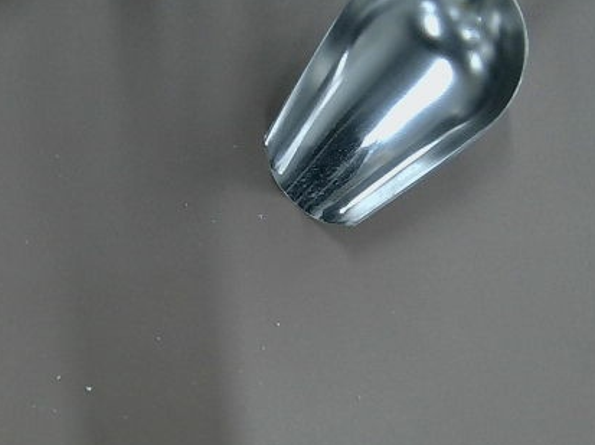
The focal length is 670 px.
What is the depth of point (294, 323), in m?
0.38
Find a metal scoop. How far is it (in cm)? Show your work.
Location: (415, 68)
Edges: (349, 2), (499, 114)
Size in pixels = √((499 − 349)² + (114 − 2)²) = 187 px
Actual size ≈ 9.6 cm
Depth = focal length × actual size / size in pixels = 670 × 9.6 / 187 = 34.4 cm
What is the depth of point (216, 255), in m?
0.39
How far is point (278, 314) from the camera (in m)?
0.38
